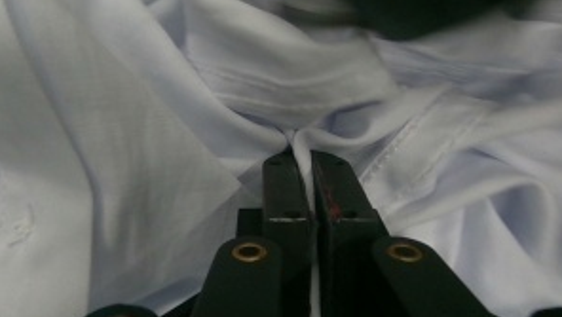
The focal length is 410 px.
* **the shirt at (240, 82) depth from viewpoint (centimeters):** 12
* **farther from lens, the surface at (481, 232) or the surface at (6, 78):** surface at (481, 232)
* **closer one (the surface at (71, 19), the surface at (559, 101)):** surface at (71, 19)
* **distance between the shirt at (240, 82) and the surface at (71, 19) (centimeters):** 5
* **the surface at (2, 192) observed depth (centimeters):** 12
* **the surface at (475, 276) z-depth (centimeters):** 13
